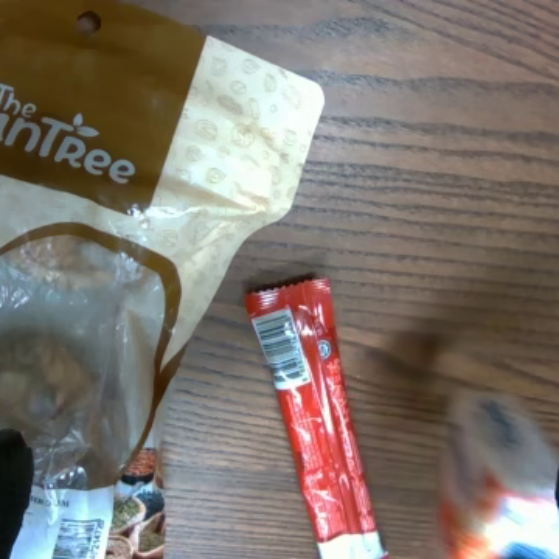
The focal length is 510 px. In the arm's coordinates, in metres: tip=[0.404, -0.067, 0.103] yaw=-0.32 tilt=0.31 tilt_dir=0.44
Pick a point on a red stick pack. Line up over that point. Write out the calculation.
Red stick pack: pixel (292, 315)
Going straight down, the gripper lands at: (222, 300)
Error right in the image ≈ 0.026 m
Error up in the image ≈ -0.005 m
Image right, in the arm's axes = (cos(yaw), sin(yaw)) = (cos(-0.32), sin(-0.32)) = (0.949, -0.315)
Image up, in the arm's axes = (-sin(yaw), cos(yaw)) = (0.315, 0.949)
Move = error right × image right + error up × image up = 0.026 × (0.949, -0.315) + (-0.005) × (0.315, 0.949) = (0.023, -0.013) m
Goal = tip + move = (0.404, -0.067) + (0.023, -0.013) = (0.427, -0.080) m
Distance to move = √(0.023² + (-0.013)²) = 0.026 m
Lined up already (within 0.02 m)? 0.026 ≥ 0.02, so no
